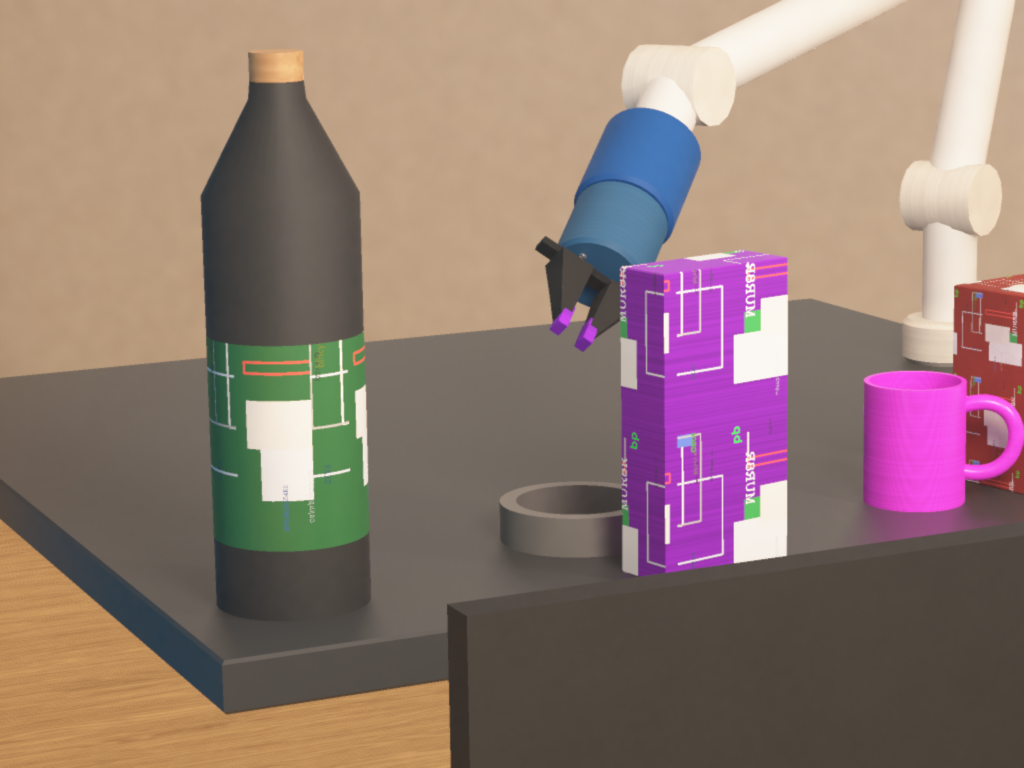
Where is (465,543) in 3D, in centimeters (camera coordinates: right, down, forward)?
(-2.9, 9.8, 165.5)

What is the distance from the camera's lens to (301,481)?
1.48 metres

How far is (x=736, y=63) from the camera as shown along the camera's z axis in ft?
6.49

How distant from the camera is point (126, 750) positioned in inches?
141.65

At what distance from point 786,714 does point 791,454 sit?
728 mm

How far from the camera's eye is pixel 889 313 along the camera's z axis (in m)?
5.25

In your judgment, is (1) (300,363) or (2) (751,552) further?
(2) (751,552)

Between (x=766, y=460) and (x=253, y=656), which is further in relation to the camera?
(x=766, y=460)

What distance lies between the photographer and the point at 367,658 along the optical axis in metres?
1.46

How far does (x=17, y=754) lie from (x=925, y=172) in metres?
1.85

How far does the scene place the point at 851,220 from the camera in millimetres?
5236

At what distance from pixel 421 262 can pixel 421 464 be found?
3.70m

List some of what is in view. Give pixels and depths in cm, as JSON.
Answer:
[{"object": "bottle", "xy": [285, 360], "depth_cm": 146.6}]

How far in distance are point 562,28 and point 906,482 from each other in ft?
12.23

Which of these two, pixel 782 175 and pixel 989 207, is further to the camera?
pixel 782 175

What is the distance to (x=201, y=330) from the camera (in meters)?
5.75

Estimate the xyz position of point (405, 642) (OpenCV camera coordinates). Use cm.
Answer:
(-5.8, 14.0, 146.7)

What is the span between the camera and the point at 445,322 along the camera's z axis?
555.9 centimetres
